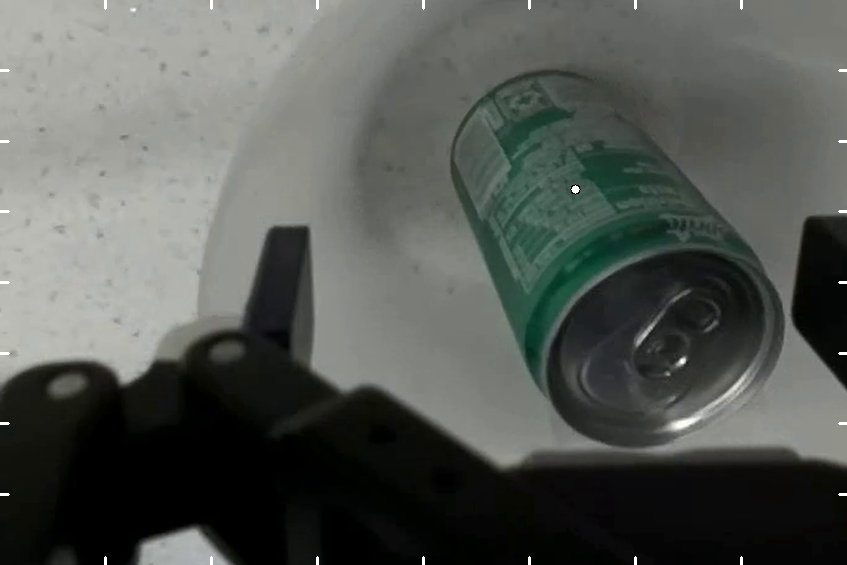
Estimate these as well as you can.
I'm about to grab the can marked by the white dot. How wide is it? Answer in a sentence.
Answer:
The real-world width of the can marked by the white dot is close to 5.3cm.
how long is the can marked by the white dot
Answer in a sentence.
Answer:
The maximum extent of the can marked by the white dot is roughly 10.7cm.
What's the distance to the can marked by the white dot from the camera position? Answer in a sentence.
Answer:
In camera coordinates, the can marked by the white dot has a depth of 21.1cm.
